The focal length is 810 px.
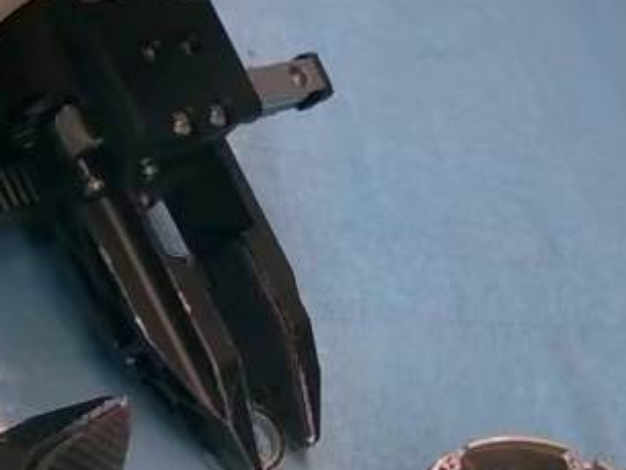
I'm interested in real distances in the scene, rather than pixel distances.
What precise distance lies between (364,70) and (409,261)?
89 millimetres

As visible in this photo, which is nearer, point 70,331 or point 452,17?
point 70,331

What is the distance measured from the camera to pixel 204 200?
0.667ft

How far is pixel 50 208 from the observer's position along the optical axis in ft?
0.604

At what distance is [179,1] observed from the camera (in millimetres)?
190

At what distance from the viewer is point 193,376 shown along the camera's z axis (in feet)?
0.592

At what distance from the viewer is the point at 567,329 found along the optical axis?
0.284m

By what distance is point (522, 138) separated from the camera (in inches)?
13.36

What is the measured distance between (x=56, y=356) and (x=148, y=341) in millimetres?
33

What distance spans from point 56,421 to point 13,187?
0.106 m

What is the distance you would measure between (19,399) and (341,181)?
13.4cm

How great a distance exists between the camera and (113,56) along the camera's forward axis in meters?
0.173

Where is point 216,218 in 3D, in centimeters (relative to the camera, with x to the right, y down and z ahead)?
(-2.4, -0.4, 20.3)

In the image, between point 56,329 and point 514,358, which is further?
point 514,358

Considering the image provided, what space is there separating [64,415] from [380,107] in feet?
0.782

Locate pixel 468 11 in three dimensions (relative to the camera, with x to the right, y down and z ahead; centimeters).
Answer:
(7.1, -10.1, 38.1)

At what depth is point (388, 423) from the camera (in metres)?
0.227

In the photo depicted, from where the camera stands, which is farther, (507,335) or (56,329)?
(507,335)

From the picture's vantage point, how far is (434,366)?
248 mm

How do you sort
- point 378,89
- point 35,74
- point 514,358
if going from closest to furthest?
point 35,74 → point 514,358 → point 378,89

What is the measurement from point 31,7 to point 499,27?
0.863 ft

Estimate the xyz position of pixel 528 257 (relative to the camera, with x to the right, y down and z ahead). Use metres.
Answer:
(0.079, 0.009, 0.297)

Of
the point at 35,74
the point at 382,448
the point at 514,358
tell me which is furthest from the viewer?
the point at 514,358
